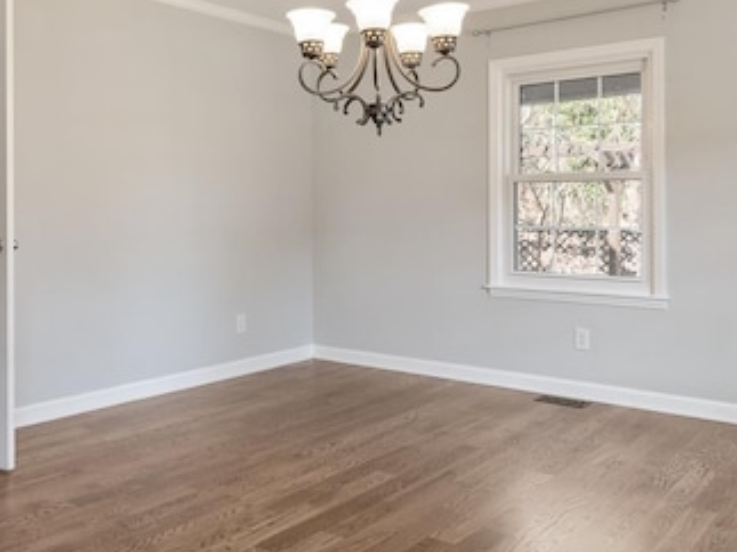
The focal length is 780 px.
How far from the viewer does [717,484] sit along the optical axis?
3.49 m

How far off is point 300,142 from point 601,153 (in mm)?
2237

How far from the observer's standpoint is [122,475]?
3445mm

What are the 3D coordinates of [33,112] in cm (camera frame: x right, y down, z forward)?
(-184, -90, 410)

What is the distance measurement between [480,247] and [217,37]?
2284 millimetres

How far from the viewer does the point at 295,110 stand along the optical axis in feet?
19.2

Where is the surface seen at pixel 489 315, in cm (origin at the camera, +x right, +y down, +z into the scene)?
(79, 25, 526)

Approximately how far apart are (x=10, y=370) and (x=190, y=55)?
2484 mm

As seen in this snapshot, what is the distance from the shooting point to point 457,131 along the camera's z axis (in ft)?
17.3

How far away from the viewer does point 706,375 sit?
4530 mm

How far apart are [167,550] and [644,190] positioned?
334cm

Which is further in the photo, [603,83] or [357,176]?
[357,176]

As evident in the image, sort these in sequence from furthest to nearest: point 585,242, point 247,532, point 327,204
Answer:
point 327,204
point 585,242
point 247,532

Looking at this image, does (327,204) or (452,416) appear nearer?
(452,416)

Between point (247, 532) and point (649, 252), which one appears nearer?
point (247, 532)

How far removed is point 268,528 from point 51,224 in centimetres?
227

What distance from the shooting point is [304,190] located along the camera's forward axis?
5965 millimetres

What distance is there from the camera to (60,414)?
434 centimetres

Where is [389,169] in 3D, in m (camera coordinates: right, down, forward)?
(0.14, -0.78, 5.63)

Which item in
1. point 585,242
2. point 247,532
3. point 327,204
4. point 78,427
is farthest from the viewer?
point 327,204

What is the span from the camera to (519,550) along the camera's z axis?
9.15ft

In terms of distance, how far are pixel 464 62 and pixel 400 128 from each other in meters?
0.66

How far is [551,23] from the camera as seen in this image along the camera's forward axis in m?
4.85
